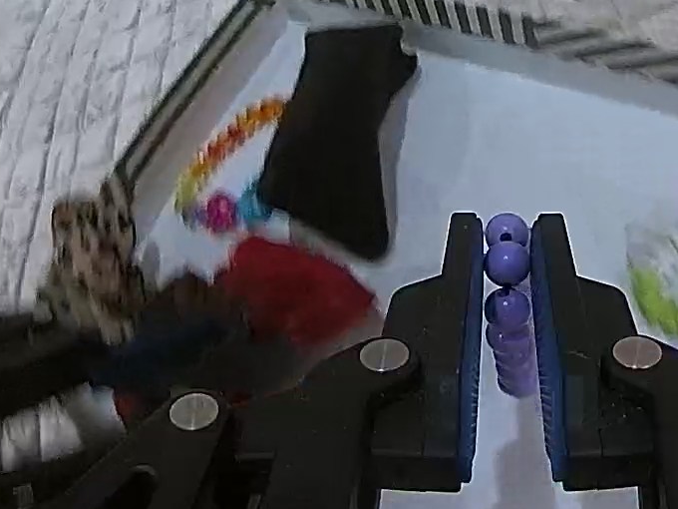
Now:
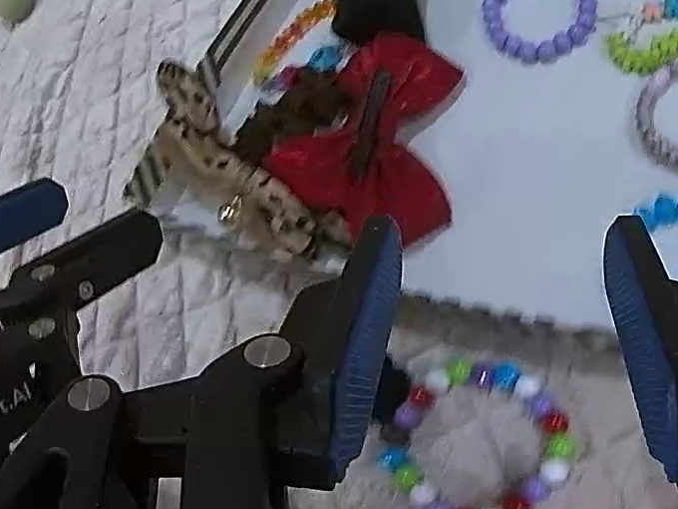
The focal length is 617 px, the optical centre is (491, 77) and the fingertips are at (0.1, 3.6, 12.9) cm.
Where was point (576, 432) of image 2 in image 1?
out of view
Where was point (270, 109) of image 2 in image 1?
[181, 271]
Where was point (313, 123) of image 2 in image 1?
[227, 311]
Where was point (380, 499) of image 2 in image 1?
out of view
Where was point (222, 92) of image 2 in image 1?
[136, 213]
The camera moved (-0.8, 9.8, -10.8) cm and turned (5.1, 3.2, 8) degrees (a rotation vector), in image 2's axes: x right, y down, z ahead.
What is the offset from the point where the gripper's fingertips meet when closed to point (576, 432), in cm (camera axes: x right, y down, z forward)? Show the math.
In image 1: out of view, so can't triangulate
Depth by eye ≈ 19.2 cm
Right of the camera ≈ 3.0 cm
Down from the camera ≈ 12.6 cm
Offset = (right, down, depth) - fingertips = (3.0, 12.6, 19.2) - (0.1, 3.6, 12.9) = (2.9, 9.0, 6.3) cm
Between the fingers? no
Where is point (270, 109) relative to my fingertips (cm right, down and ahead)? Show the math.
In image 1: (181, 271)
Lens distortion: too large to triangulate
Depth by eye ≈ 30.2 cm
Right of the camera ≈ -11.4 cm
Down from the camera ≈ 1.6 cm
Offset = (right, down, depth) - fingertips = (-11.4, 1.6, 30.2) - (0.1, 3.6, 12.9) = (-11.5, -2.0, 17.3) cm
Between the fingers? no
